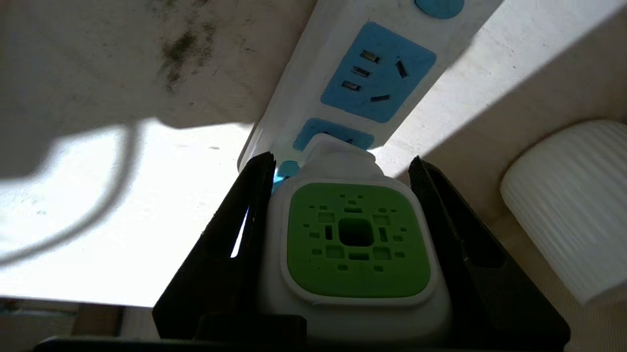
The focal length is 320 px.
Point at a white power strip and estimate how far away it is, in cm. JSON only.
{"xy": [379, 83], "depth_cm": 12.1}
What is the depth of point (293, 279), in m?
0.074
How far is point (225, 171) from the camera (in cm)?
18.4
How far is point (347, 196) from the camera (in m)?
0.090
